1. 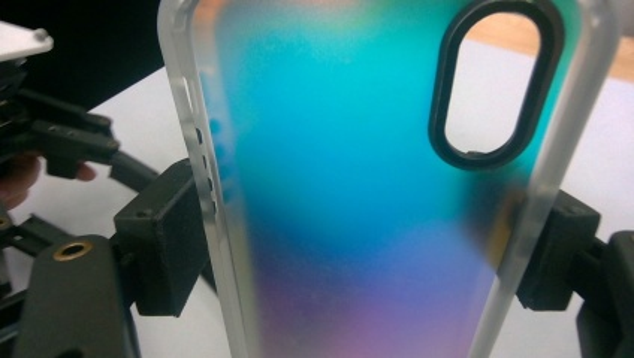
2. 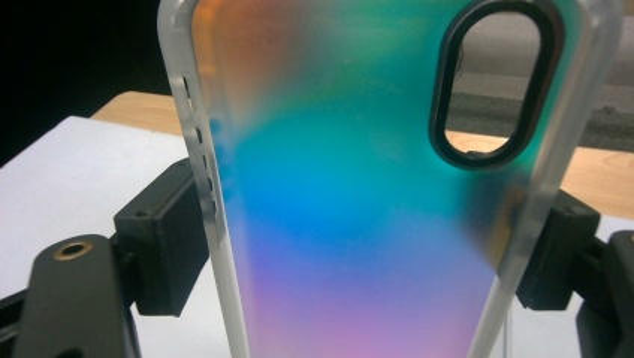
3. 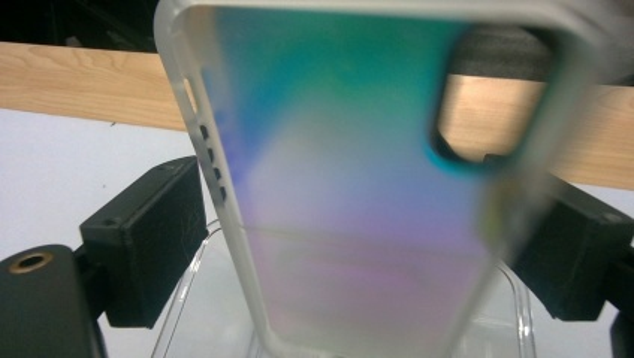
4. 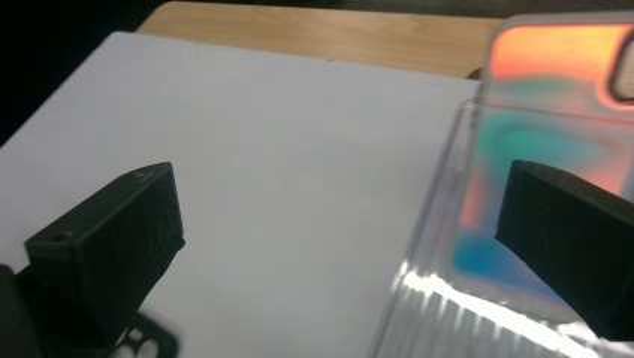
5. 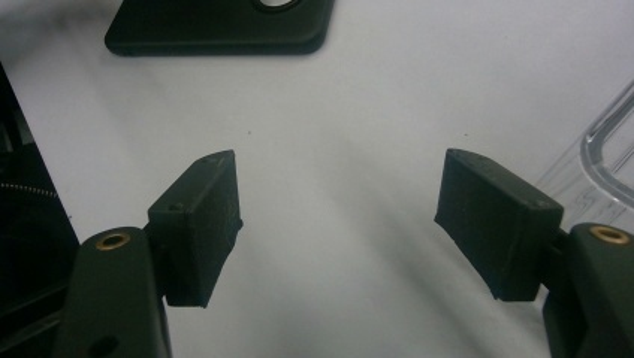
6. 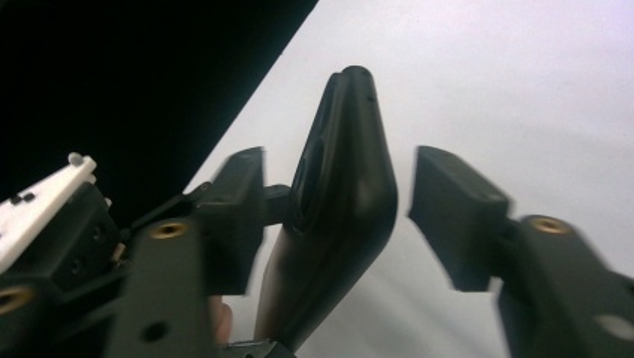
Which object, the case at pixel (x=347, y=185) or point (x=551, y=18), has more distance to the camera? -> point (x=551, y=18)
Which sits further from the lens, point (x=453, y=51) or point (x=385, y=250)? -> point (x=453, y=51)
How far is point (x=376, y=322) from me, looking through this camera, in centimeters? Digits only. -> 22.7
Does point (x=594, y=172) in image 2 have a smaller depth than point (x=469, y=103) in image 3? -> no
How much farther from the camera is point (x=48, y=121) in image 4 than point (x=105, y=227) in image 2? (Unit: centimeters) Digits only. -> 8.0
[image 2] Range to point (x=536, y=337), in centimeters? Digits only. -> 21.4
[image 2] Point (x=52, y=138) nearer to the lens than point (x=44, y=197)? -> no
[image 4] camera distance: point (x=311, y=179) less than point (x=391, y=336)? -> no
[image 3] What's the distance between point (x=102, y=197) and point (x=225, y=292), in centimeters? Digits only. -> 11.3
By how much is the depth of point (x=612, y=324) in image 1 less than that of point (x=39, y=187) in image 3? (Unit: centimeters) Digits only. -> 16.2
